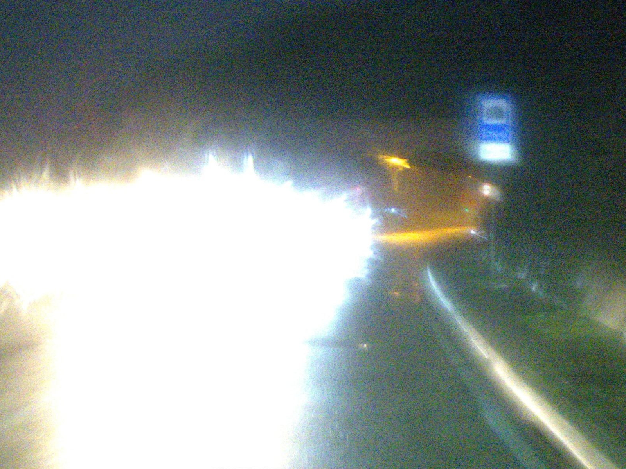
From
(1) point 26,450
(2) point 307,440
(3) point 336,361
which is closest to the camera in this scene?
(1) point 26,450

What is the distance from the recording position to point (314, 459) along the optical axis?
336 inches

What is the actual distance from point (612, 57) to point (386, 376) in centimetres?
1428

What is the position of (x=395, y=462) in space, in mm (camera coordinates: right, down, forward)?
(506, 1392, 8248)

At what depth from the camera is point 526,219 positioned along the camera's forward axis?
25.5 meters

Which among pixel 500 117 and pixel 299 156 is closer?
pixel 500 117

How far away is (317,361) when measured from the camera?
13582 mm

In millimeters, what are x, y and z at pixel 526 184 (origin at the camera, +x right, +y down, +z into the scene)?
(4076, -954, 25531)

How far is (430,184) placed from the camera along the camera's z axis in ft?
84.9

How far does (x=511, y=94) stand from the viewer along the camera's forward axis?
2549cm

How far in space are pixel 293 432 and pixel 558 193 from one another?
664 inches

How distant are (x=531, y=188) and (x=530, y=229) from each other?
0.77 metres

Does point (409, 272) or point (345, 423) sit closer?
point (345, 423)

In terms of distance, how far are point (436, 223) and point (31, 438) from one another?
1743 centimetres

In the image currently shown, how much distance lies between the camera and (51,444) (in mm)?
8792

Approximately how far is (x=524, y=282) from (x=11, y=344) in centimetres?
1240

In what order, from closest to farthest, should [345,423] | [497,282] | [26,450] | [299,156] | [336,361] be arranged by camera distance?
[26,450] → [345,423] → [336,361] → [497,282] → [299,156]

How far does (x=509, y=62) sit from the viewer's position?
2544 cm

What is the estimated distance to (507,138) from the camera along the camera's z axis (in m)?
25.6

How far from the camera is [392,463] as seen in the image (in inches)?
322

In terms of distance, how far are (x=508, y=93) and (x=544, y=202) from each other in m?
2.16

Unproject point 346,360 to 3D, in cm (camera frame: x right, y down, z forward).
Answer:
(34, 129, 1377)

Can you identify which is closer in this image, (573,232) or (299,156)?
(573,232)
